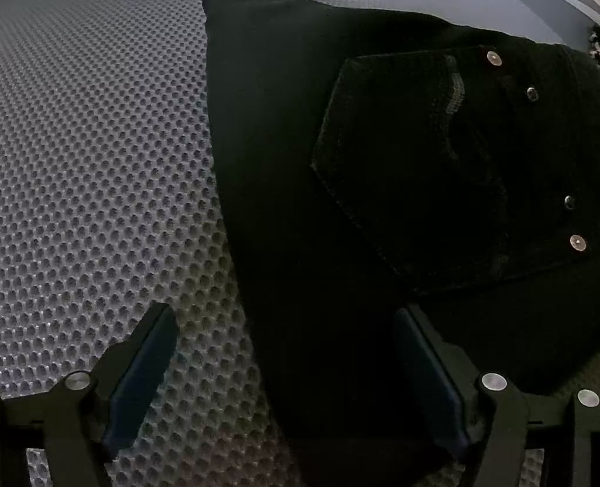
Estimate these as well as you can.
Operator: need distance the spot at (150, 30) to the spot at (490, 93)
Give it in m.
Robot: 0.215 m
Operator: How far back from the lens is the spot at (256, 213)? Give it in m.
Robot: 0.140 m
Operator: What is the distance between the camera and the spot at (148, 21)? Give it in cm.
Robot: 19.9 cm
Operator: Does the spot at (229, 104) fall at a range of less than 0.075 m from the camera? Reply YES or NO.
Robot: NO
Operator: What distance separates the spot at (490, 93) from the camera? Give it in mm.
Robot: 158 mm
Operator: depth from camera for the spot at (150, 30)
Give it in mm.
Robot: 195 mm
